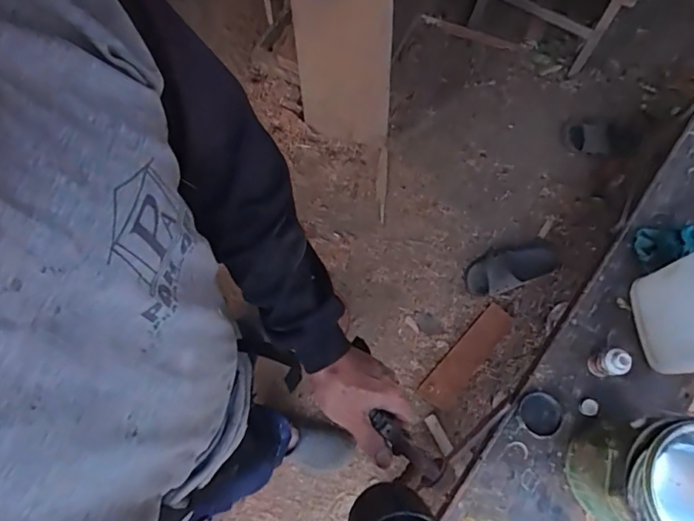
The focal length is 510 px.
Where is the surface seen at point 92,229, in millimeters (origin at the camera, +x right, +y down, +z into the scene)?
(-122, -15, 244)

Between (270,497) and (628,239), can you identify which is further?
(270,497)

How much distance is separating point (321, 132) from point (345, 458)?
1019mm

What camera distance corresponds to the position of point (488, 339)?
4.796ft

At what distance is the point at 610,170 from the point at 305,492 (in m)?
1.248

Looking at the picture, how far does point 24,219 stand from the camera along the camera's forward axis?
211 millimetres

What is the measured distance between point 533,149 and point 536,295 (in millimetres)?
496

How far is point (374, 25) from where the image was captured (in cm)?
147.7

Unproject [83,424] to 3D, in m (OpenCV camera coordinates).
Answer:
(-0.138, 0.086, 0.267)

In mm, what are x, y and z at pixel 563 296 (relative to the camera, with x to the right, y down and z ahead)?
(637, 106, 1498)

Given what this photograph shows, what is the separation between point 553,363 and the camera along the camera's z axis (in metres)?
0.958

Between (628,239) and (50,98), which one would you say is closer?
(50,98)

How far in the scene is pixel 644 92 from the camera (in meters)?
1.786

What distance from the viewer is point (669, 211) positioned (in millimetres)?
1043

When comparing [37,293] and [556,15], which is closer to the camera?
[37,293]

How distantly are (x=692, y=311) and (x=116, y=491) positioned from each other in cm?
86.5

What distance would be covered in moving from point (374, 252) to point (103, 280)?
1322mm

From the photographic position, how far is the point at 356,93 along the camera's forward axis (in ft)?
5.397

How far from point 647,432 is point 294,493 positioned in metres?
0.949

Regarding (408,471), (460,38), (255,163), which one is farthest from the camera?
(460,38)

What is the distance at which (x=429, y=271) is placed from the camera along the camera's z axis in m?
1.543

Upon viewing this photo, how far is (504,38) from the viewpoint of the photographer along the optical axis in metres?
1.847

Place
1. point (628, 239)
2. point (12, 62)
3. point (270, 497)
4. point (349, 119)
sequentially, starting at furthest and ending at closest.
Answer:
point (349, 119), point (270, 497), point (628, 239), point (12, 62)
